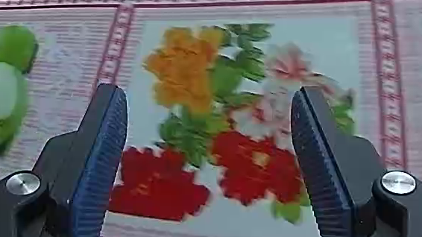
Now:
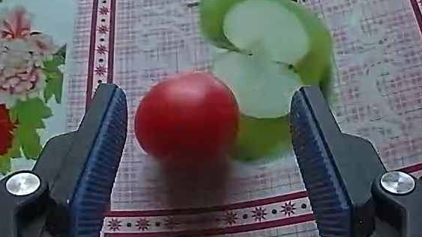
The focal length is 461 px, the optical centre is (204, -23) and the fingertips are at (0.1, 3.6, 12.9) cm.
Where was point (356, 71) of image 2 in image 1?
out of view
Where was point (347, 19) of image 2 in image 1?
out of view
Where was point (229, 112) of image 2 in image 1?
out of view
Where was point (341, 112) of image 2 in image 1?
out of view
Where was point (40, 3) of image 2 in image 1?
[316, 43]
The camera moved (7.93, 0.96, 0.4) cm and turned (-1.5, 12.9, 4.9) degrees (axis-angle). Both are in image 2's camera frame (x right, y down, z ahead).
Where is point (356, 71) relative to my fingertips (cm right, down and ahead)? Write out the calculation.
In image 1: out of view, so can't triangulate
Estimated depth ≈ 14.7 cm
Right of the camera ≈ 5.1 cm
Down from the camera ≈ 3.2 cm
From the fingertips = (right, down, depth) - fingertips = (5.1, 3.2, 14.7) - (0.1, 3.6, 12.9) = (5.0, -0.4, 1.8) cm
Would the fingertips close on that exact spot? no
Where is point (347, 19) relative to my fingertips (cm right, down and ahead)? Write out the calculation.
In image 1: out of view, so can't triangulate
Estimated depth ≈ 15.9 cm
Right of the camera ≈ 5.1 cm
Down from the camera ≈ 1.5 cm
From the fingertips = (right, down, depth) - fingertips = (5.1, 1.5, 15.9) - (0.1, 3.6, 12.9) = (5.0, -2.1, 3.0) cm
Would the fingertips close on that exact spot? no
